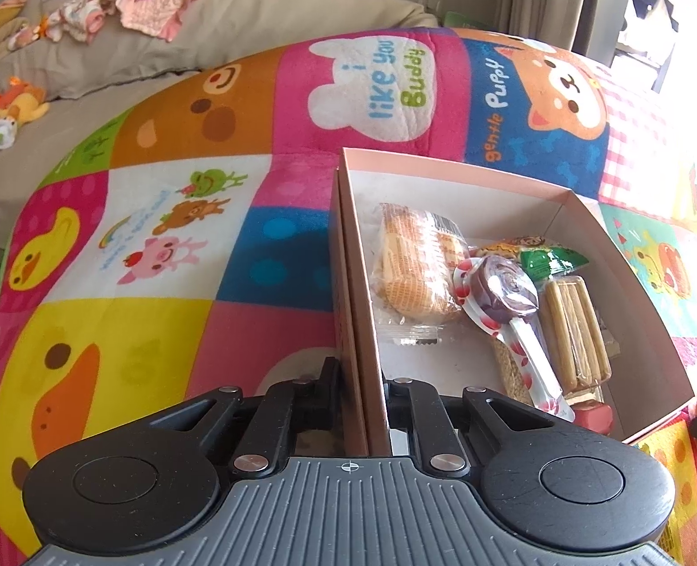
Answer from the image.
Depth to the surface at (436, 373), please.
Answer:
around 16.2 cm
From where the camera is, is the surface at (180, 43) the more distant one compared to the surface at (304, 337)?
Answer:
yes
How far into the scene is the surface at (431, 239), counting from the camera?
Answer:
around 19.4 cm
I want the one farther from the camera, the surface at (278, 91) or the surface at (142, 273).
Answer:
the surface at (278, 91)
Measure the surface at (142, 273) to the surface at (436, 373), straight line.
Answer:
around 20.4 cm
